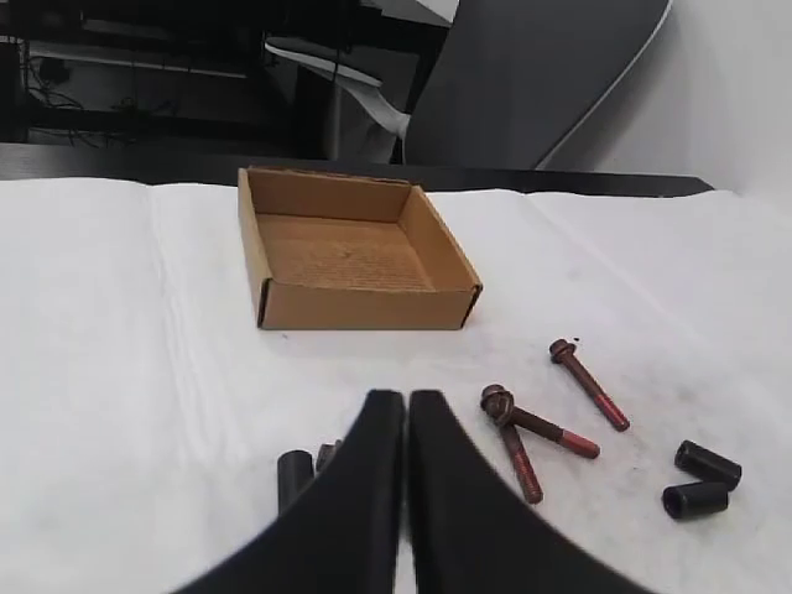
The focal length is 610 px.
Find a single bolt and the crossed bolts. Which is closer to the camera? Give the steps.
Single bolt: at (590, 385), depth ≈ 42.0 cm
Crossed bolts: at (525, 426), depth ≈ 36.4 cm
Comparison: 36.4 < 42.0
Closer: crossed bolts
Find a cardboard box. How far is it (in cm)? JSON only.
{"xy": [364, 305], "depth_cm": 40.4}
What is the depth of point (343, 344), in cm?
40.3
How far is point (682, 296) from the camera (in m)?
0.581
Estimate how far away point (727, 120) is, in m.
0.888
